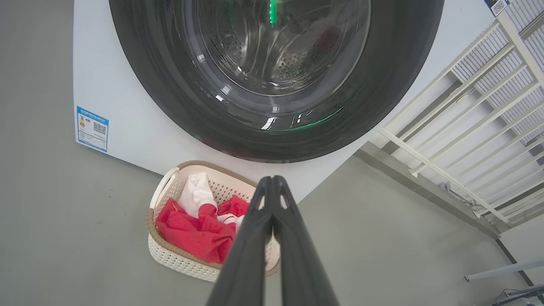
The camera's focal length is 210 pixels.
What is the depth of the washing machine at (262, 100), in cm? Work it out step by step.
Actual size ≈ 67.5 cm
Opposite edges: (74, 100), (408, 100)
Size in pixels = 408 - 74 = 334 px
Distance = focal length · actual size / size in pixels = 210 · 67.5 / 334 = 42.4 cm
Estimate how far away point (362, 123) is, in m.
0.383
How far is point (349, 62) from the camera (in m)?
0.367
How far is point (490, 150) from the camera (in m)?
1.510
